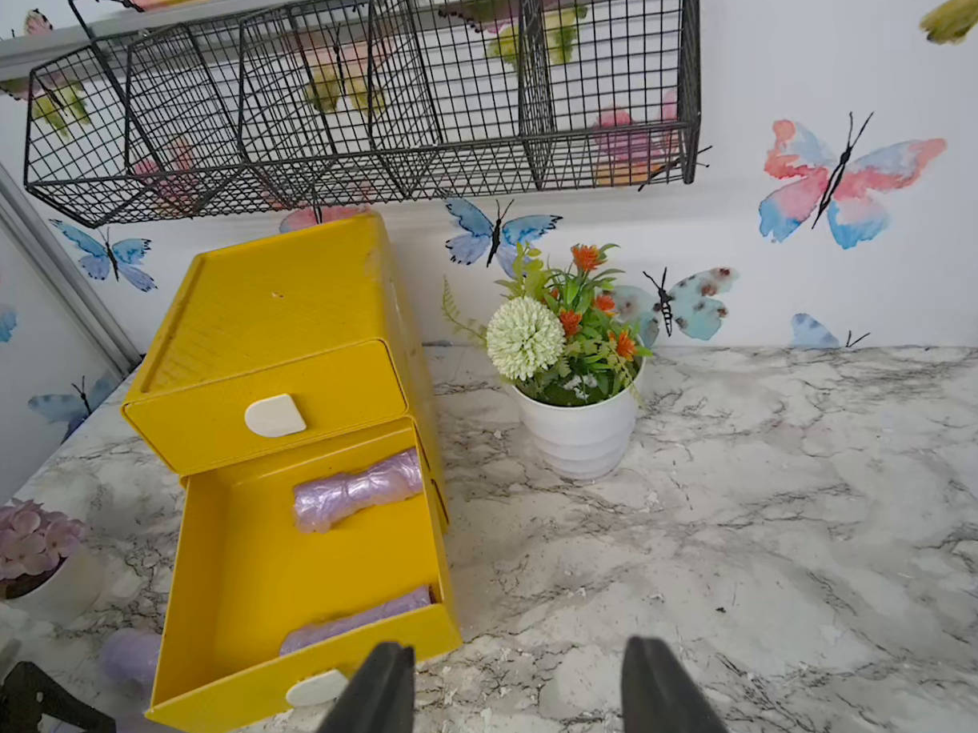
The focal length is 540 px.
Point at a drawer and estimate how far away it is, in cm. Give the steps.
Pixel: (342, 387)
Endpoints: (146, 439), (398, 379)
Size in the image = √((398 − 146)² + (439 − 379)²) = 259 px
Physical size ≈ 18.3 cm
Distance = focal length × physical size / size in the image = 540 × 18.3 / 259 = 38.2 cm
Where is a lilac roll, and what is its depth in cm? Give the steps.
Pixel: (331, 498)
Endpoints: (294, 513), (420, 472)
Size in the image = √((420 − 294)² + (513 − 472)²) = 133 px
Physical size ≈ 10.2 cm
Distance = focal length × physical size / size in the image = 540 × 10.2 / 133 = 41.4 cm
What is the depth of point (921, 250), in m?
0.52
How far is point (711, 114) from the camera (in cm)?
48.6
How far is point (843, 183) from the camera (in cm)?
50.0
